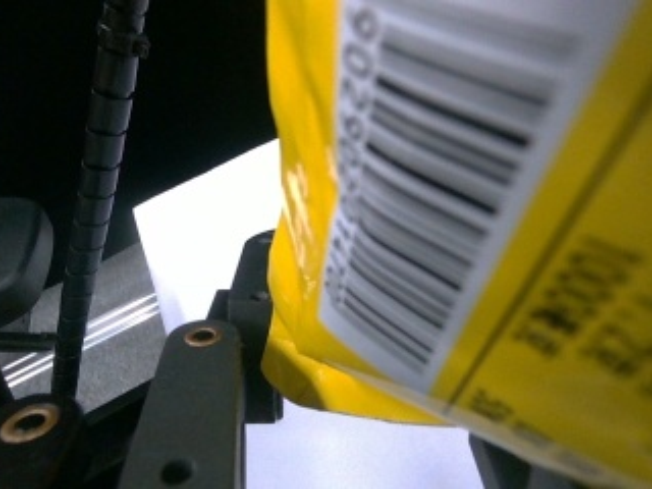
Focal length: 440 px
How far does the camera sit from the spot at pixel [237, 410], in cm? Depth: 6.5 centimetres.
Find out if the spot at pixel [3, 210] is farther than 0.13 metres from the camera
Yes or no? yes
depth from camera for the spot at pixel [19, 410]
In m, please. The spot at pixel [19, 410] sits about 0.064 metres away.
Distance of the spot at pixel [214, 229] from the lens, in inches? 11.5 inches or so.
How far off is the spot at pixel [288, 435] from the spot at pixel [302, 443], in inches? Looks like 0.3 inches.
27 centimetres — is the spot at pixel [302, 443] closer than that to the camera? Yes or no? yes
